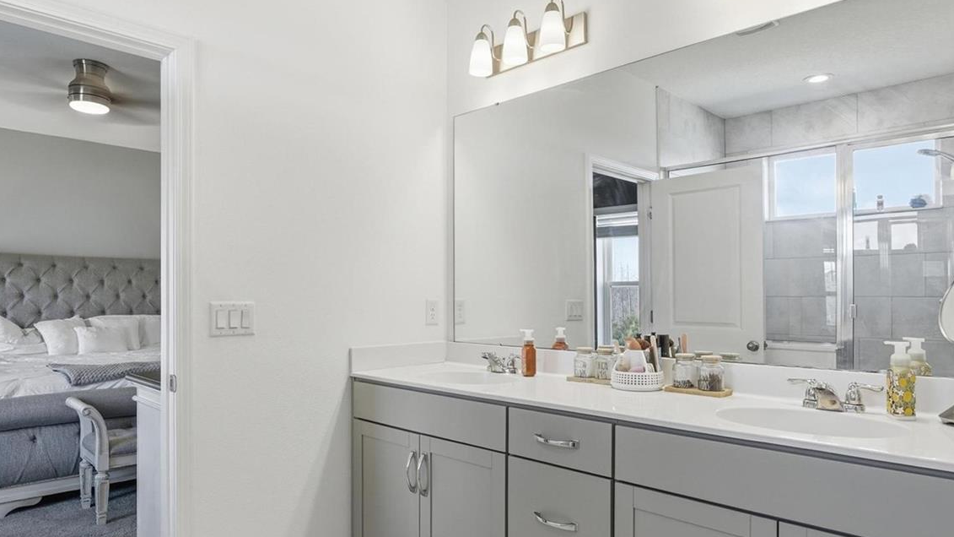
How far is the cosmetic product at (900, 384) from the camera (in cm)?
155.4
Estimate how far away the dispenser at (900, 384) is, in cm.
155.4
